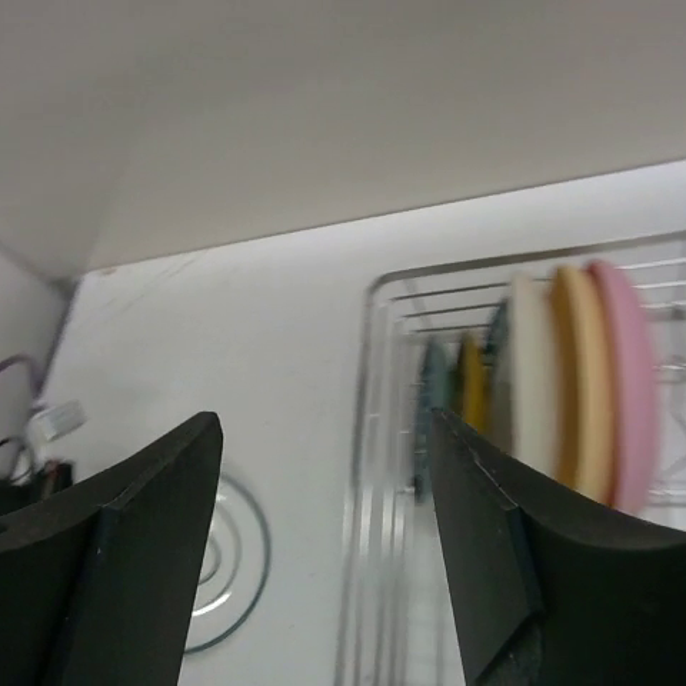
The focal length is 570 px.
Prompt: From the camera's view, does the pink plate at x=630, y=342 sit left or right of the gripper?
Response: right

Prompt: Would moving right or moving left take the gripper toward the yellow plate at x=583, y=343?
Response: right

